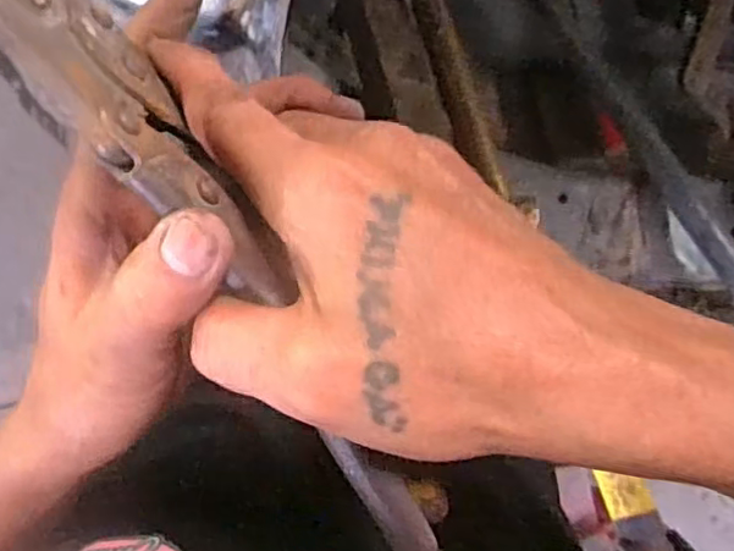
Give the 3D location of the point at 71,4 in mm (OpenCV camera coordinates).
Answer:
(-87, -79, 213)

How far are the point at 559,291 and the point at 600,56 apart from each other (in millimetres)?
569

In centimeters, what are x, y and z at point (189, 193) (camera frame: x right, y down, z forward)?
(-4.9, -2.2, 20.0)

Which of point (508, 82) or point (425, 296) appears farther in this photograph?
point (508, 82)

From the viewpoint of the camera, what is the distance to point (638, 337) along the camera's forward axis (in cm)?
20.5

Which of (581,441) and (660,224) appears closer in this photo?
(581,441)

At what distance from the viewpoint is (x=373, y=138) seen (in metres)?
0.211

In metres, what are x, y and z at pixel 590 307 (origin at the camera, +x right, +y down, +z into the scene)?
(0.058, 0.009, 0.206)

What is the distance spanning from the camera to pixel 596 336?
197mm

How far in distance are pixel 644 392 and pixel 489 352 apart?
4.1 cm

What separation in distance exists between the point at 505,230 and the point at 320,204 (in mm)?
53

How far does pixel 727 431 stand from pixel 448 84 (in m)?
0.457

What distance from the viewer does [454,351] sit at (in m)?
0.187

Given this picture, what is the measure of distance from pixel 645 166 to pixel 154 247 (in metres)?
0.552

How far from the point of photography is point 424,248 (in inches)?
7.55

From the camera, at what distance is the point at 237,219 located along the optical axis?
20.7 cm

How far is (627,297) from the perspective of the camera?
0.714ft

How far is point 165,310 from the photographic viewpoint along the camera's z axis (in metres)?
0.194

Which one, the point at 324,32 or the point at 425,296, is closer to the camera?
the point at 425,296

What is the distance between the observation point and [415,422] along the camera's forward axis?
7.51 inches

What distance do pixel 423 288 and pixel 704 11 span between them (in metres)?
0.632
